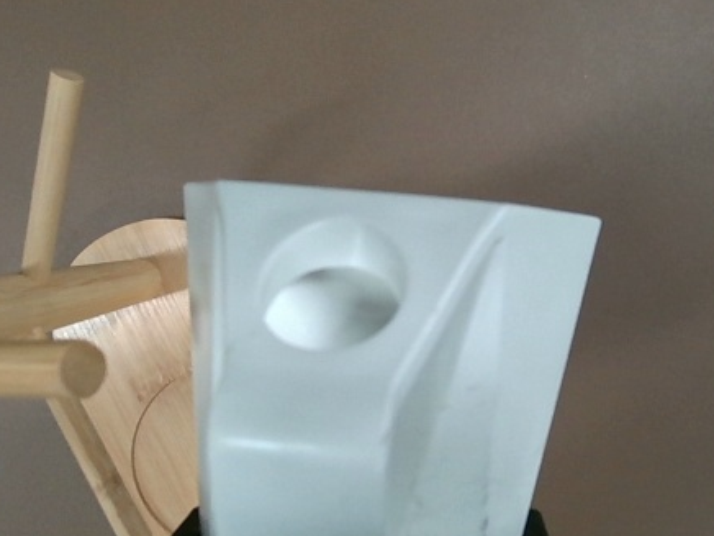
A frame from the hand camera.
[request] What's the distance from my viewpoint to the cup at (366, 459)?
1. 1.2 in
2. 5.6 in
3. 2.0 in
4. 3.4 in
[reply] 4.
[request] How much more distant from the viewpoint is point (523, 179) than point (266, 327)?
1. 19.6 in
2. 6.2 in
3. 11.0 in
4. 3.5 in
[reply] 3.
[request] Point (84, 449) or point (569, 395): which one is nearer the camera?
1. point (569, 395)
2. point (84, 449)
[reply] 2.
